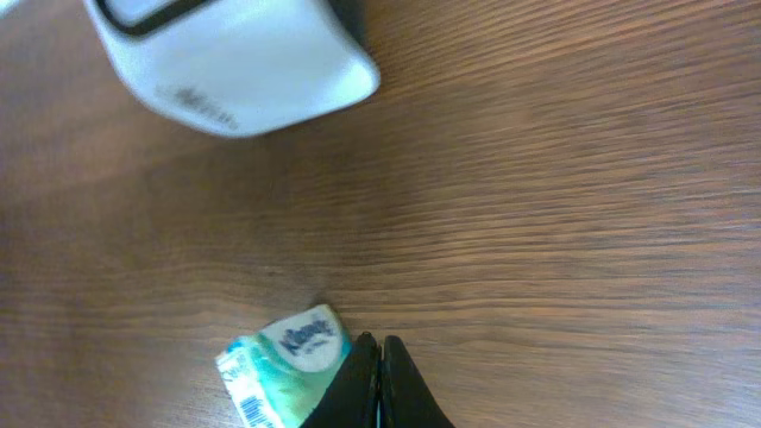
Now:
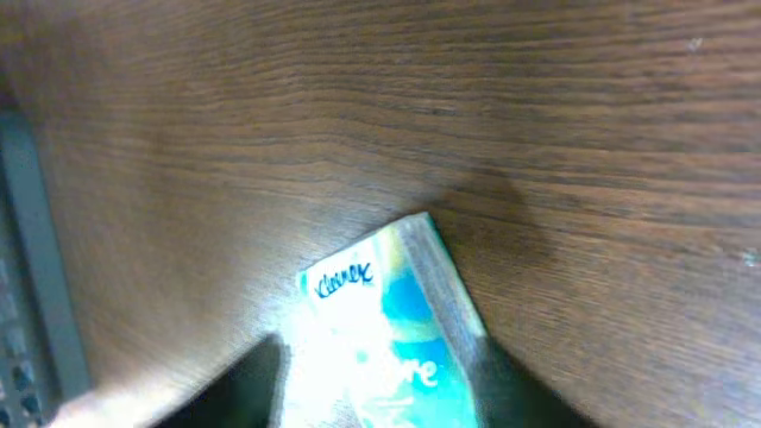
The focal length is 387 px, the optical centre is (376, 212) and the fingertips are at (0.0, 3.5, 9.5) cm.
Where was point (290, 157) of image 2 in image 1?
[181, 311]
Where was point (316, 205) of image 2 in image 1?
[204, 344]
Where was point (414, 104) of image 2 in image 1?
[258, 269]
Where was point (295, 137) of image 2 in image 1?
[184, 295]
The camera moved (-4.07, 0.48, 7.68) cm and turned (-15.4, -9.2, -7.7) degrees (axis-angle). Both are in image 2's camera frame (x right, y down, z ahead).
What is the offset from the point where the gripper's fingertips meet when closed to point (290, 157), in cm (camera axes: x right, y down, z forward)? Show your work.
Match in image 1: (181, 311)
Lens distortion: small
Corrected for the turn = (181, 311) rotated by (15.4, 9.2, 7.7) degrees = (253, 182)
Disparity in x = 253 - 290 = -37 px
Pixels from centre = 253 - 376 = -123 px
Depth = (focal length · move right - pixels from centre · move ahead) / disparity = (387 · (-4.07) - (-123) · 7.68) / (-37) = (-1575.09 - (-944.64)) / (-37) = -630.45 / (-37) = 17.0 cm
Right of the camera = (x - centre x) · depth / focal length = (290 - 376) · 17.0 / 387 = -3.8 cm
Down from the camera = (y - centre y) · depth / focal length = (157 - 212) · 17.0 / 387 = -2.4 cm
From the fingertips = (right, down, depth) - fingertips = (-3.8, -2.4, 17.0) - (0.0, 3.5, 9.5) = (-3.8, -5.9, 7.5) cm
Between the fingers? no
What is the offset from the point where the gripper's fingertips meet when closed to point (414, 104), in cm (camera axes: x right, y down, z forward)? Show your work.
Match in image 1: (258, 269)
Lens distortion: small
Corrected for the turn = (258, 269) rotated by (15.4, 9.2, 7.7) degrees = (324, 153)
Disparity in x = 324 - 414 = -90 px
Pixels from centre = 324 - 376 = -52 px
Depth = (focal length · move right - pixels from centre · move ahead) / disparity = (387 · (-4.07) - (-52) · 7.68) / (-90) = (-1575.09 - (-399.36)) / (-90) = -1175.73 / (-90) = 13.1 cm
Right of the camera = (x - centre x) · depth / focal length = (414 - 376) · 13.1 / 387 = 1.3 cm
Down from the camera = (y - centre y) · depth / focal length = (104 - 212) · 13.1 / 387 = -3.7 cm
From the fingertips = (right, down, depth) - fingertips = (1.3, -3.7, 13.1) - (0.0, 3.5, 9.5) = (1.3, -7.2, 3.6) cm
Between the fingers? no
